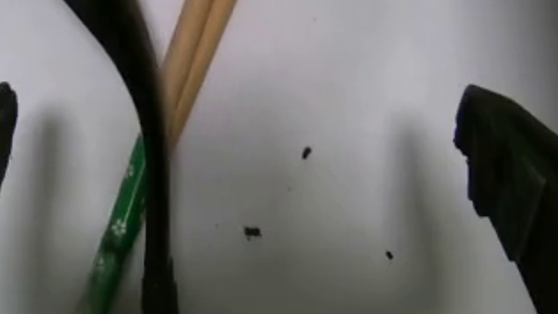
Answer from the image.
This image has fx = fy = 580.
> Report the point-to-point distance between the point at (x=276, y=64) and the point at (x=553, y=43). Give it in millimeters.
73 millimetres.
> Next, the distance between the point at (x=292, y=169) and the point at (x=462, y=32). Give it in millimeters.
57 millimetres.
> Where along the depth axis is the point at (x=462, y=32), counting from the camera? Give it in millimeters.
157 millimetres.
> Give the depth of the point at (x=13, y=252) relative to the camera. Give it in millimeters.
146 millimetres.
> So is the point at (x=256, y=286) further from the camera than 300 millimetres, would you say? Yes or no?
No.
